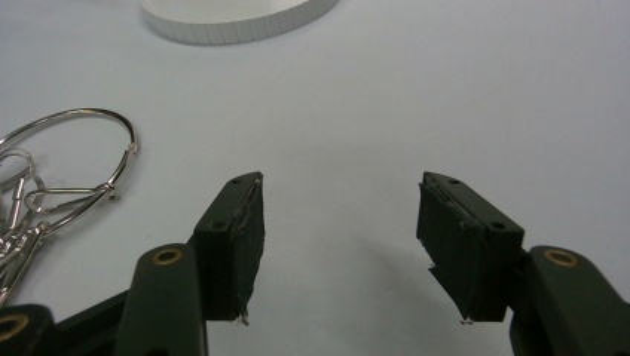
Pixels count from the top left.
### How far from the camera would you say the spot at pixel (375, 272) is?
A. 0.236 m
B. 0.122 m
B

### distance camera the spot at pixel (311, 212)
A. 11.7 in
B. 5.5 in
B

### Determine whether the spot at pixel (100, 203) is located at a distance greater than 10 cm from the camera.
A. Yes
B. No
A

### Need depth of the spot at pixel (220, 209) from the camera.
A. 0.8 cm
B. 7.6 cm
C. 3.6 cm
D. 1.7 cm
B

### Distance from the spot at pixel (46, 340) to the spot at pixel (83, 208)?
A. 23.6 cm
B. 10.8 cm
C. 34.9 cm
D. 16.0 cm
B

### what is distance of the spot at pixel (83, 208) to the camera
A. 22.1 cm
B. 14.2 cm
B

